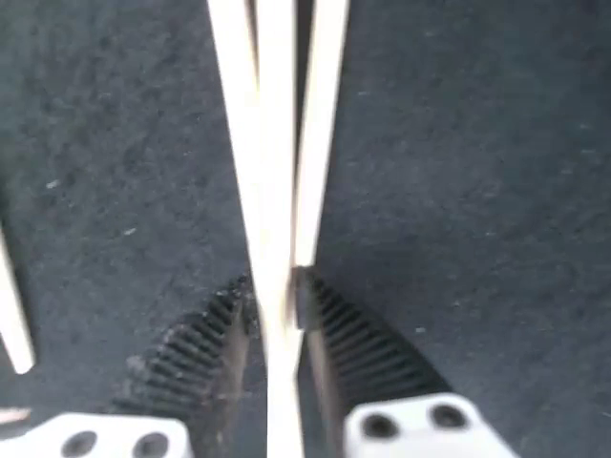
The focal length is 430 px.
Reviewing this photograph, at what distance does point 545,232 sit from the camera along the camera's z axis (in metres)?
0.128

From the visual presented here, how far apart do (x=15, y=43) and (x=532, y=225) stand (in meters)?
0.146

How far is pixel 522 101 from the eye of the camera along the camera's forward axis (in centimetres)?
11.2

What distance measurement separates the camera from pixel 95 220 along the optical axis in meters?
0.126

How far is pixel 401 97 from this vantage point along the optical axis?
0.111 metres

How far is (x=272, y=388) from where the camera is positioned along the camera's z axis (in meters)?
0.145

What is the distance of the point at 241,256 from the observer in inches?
5.15

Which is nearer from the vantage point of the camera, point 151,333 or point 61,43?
point 61,43

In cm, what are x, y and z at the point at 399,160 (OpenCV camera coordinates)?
(2.7, -1.7, 11.8)

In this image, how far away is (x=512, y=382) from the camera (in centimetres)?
15.2

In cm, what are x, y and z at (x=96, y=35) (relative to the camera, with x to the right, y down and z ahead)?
(-4.9, -4.5, 10.5)

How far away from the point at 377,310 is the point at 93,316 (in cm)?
9.2

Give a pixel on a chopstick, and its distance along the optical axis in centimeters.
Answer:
(275, 143), 11.0 centimeters

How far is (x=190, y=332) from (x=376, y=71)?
0.256 feet

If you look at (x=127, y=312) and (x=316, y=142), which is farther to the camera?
(x=127, y=312)

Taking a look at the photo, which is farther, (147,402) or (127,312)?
(127,312)

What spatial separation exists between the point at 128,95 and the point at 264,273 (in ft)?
0.196

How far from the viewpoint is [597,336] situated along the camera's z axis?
0.471 feet
